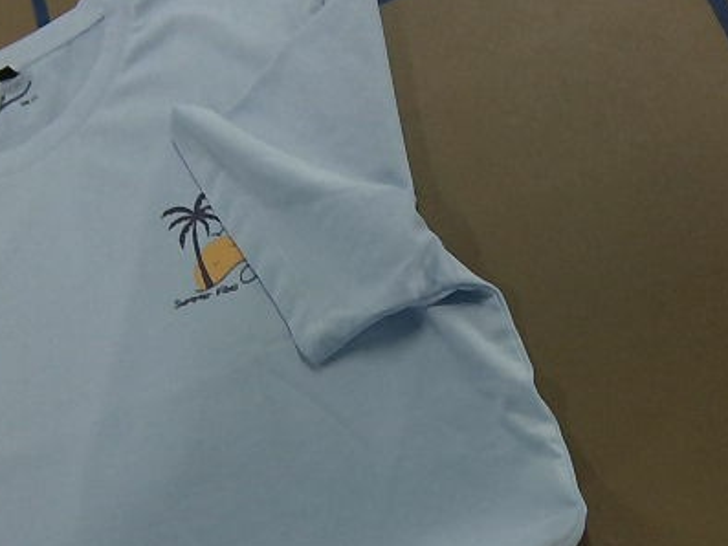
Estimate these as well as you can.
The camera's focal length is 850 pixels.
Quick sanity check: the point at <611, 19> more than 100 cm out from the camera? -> No
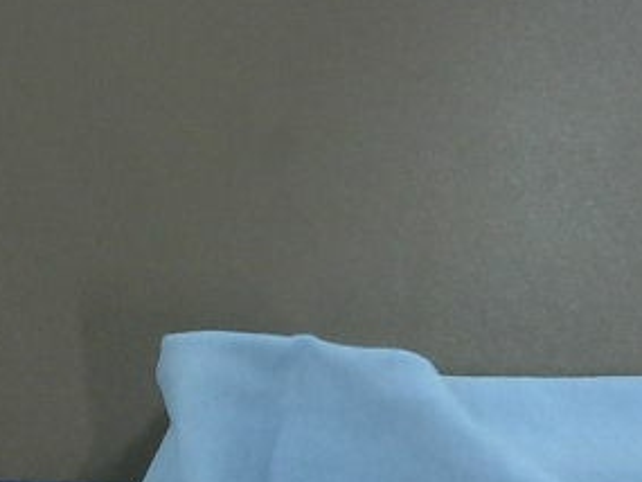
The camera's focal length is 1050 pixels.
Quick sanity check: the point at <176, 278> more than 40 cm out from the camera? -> No
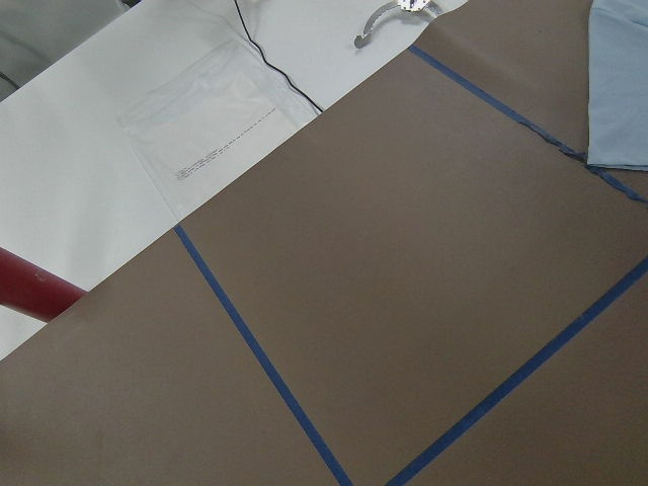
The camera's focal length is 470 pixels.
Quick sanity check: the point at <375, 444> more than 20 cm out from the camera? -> Yes
